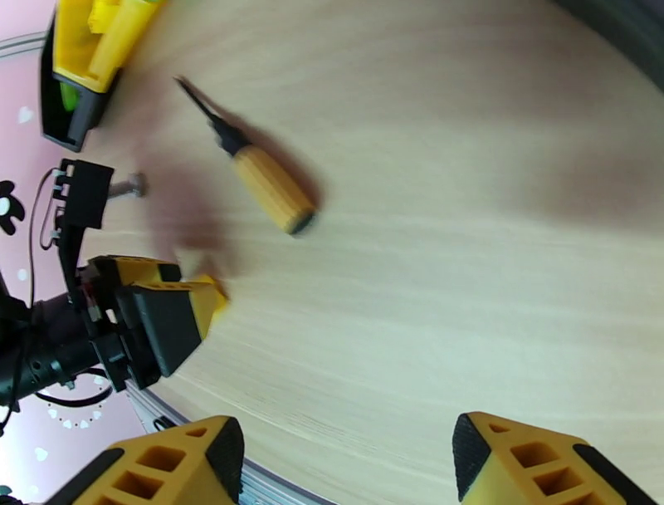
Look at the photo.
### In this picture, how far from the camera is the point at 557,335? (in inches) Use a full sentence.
In camera coordinates, the point at 557,335 has a depth of 5.4 inches.

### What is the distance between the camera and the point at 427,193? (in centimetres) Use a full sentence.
The z-distance from the camera to the point at 427,193 is 15.2 centimetres.

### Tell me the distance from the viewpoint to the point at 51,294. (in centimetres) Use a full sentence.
The estimated depth of the point at 51,294 from the camera is 49.3 centimetres.

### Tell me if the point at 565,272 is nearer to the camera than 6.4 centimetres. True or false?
false

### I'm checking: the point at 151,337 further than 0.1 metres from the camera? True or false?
true

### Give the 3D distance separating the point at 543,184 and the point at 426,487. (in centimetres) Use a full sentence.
The segment joining the point at 543,184 and the point at 426,487 has a length of 22.4 centimetres.

